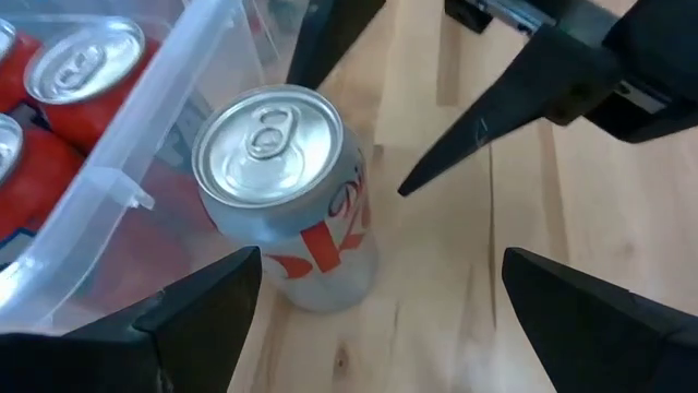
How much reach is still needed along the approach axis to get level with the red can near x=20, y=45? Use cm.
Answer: about 7.9 cm
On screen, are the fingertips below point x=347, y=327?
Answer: no
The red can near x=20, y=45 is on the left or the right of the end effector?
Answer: left
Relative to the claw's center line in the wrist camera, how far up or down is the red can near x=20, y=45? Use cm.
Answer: 6.7 cm up
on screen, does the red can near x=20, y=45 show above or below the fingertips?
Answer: above
